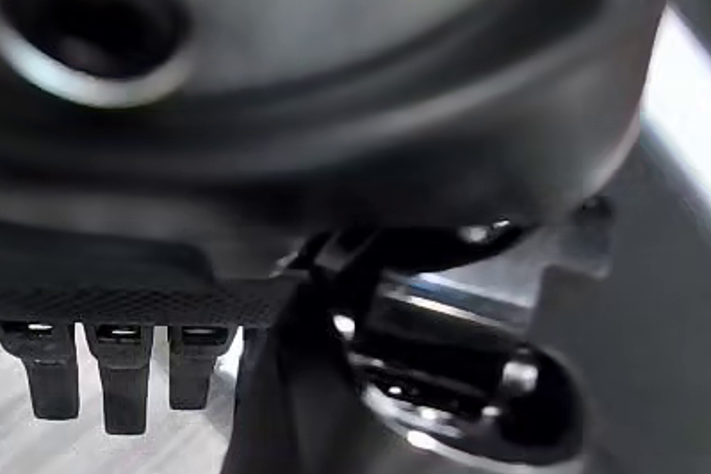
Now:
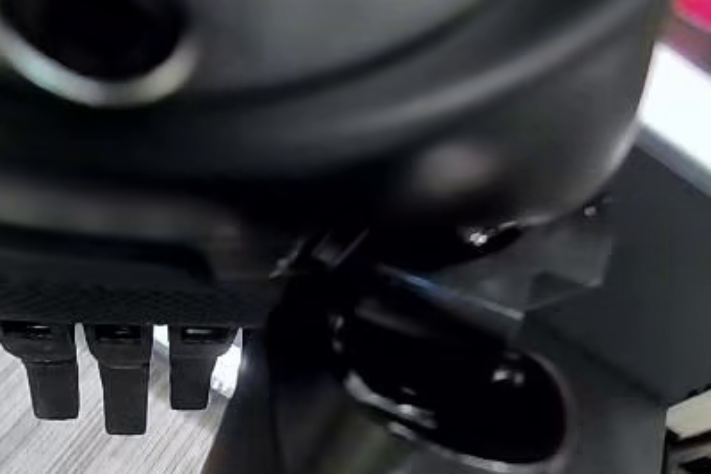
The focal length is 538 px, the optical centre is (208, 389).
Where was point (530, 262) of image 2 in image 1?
on the gripper
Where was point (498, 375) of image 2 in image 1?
on the gripper
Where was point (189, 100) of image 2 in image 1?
on the gripper
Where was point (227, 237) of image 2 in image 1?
on the gripper
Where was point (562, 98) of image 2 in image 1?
on the gripper
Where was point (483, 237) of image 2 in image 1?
on the gripper
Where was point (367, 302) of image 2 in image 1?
on the gripper
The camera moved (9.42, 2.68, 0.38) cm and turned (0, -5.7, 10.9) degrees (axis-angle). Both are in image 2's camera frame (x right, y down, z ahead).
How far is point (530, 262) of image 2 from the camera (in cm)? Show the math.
Same point in image 1: it moves with the camera, so can't triangulate
Estimated depth: about 6.7 cm
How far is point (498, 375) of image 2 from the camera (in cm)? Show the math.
Same point in image 1: it moves with the camera, so can't triangulate
Estimated depth: about 7.0 cm
